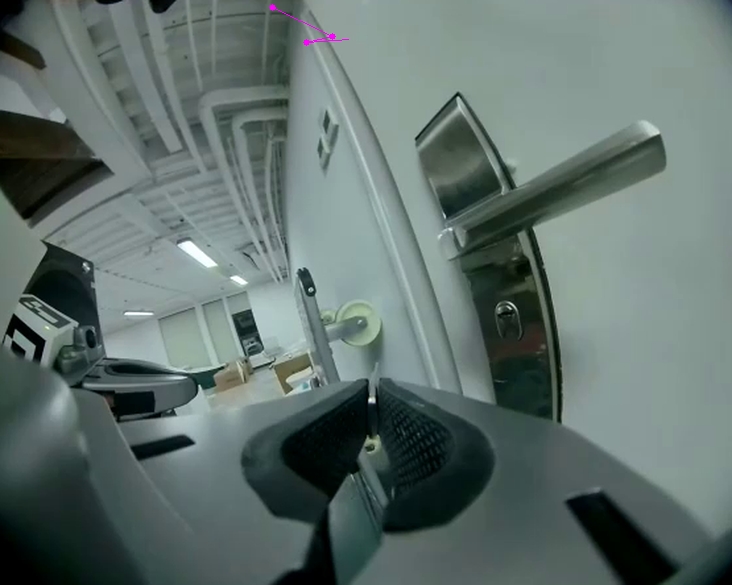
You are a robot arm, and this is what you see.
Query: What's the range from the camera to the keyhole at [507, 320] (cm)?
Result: 15.1 cm.
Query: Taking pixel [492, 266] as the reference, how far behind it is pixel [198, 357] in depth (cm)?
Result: 457.9 cm.
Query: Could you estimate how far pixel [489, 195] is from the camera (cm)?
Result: 13.2 cm.
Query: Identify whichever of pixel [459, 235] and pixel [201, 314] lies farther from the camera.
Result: Pixel [201, 314].
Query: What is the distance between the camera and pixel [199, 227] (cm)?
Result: 221.0 cm.
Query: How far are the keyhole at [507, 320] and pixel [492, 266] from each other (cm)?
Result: 5.0 cm.
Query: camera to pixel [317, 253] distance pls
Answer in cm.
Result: 108.0 cm.
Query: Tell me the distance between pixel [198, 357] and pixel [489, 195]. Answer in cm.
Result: 703.5 cm.
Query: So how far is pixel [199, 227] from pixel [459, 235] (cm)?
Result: 324.7 cm.
